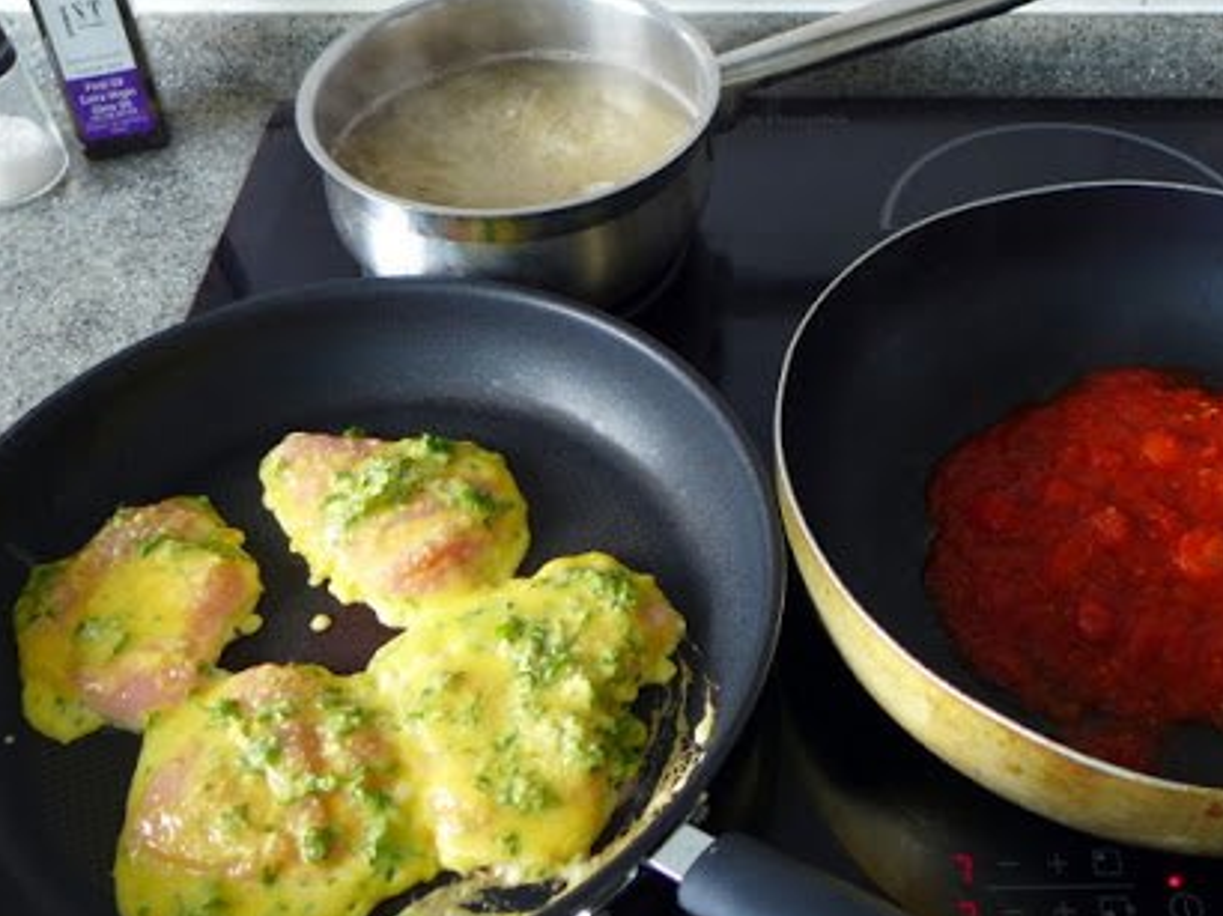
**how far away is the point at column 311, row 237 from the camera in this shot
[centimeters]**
86

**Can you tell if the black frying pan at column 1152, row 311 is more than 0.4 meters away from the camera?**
Yes

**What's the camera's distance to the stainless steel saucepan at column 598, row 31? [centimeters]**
83

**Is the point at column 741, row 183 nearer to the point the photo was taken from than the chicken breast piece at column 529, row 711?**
No

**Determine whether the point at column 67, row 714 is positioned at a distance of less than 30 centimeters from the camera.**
No

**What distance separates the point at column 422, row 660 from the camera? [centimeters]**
69

